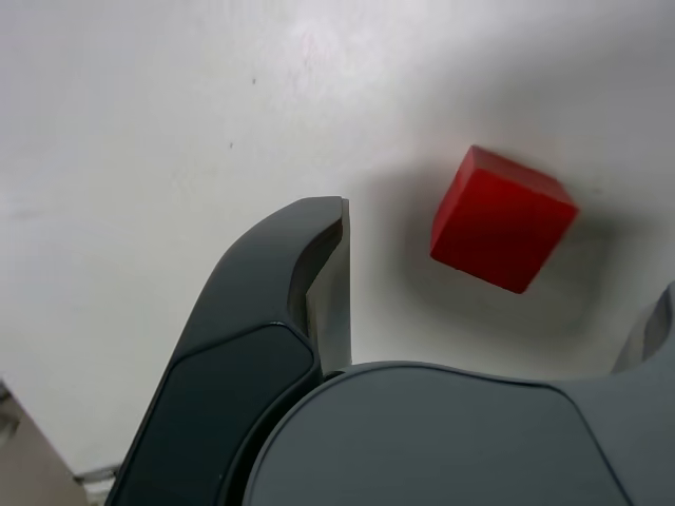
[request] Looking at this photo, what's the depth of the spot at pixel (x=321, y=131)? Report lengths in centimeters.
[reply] 18.5 centimetres
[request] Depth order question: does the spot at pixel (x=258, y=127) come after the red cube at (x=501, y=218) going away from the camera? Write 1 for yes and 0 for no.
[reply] 1
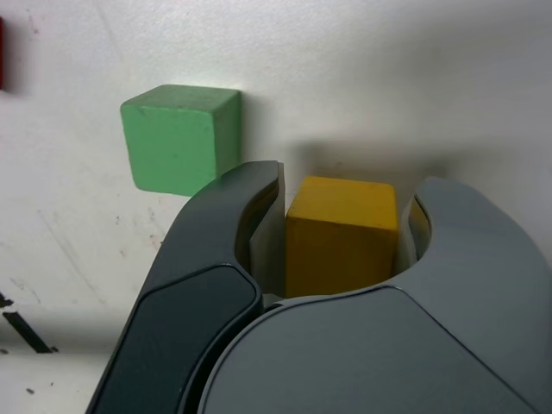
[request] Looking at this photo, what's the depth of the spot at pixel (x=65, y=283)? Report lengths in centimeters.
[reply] 26.5 centimetres
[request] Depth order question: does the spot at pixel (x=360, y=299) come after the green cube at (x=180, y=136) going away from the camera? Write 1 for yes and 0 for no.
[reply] 0
